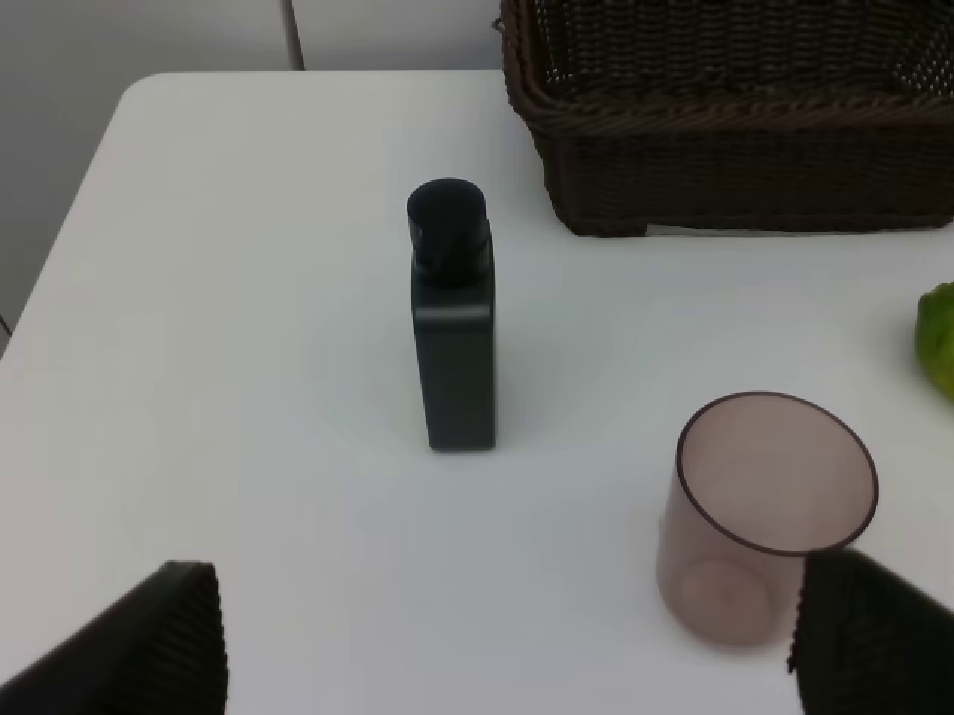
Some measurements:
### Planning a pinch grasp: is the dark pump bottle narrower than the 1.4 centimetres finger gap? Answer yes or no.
no

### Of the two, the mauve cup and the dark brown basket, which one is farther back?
The more distant is the dark brown basket.

